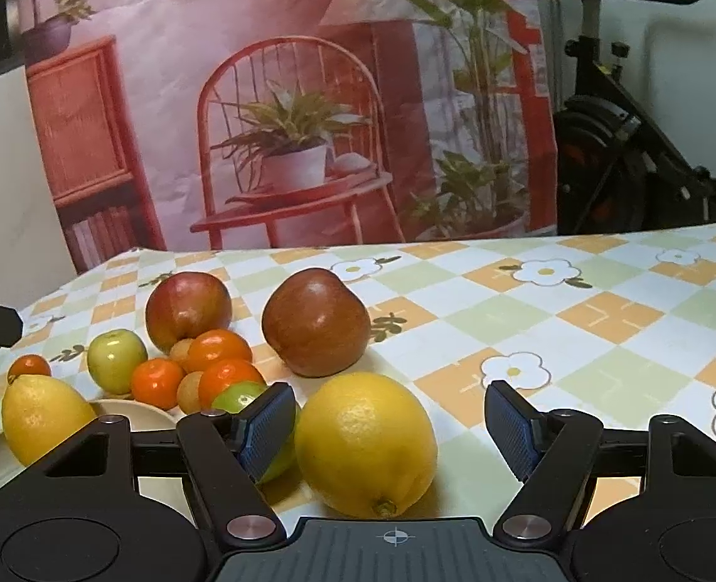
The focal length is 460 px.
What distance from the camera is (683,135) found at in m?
1.178

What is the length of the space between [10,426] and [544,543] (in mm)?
270

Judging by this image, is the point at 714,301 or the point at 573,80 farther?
the point at 573,80

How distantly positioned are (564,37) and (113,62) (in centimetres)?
137.9

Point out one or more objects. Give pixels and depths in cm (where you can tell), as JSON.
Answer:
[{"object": "small green fruit", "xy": [240, 397]}, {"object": "exercise bike", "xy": [663, 143], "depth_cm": 101.7}, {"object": "checked flower tablecloth", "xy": [632, 319], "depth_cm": 28.8}, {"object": "printed backdrop", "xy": [287, 93], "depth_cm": 100.3}]

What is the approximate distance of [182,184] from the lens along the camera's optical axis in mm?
988

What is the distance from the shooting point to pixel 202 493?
0.067 meters

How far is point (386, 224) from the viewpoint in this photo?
120.4 cm

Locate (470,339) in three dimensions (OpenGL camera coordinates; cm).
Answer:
(7.8, -3.4, -31.8)

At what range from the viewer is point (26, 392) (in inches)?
8.23

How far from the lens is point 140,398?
291mm

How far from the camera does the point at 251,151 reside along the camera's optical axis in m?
1.020

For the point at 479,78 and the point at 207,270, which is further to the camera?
the point at 479,78

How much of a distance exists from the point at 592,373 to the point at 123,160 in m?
1.000

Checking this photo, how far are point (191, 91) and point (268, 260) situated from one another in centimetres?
59.1

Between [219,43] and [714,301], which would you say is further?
[219,43]

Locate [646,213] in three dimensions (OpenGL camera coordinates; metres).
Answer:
(0.860, 0.228, -1.193)

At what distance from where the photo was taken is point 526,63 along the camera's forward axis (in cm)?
118.6
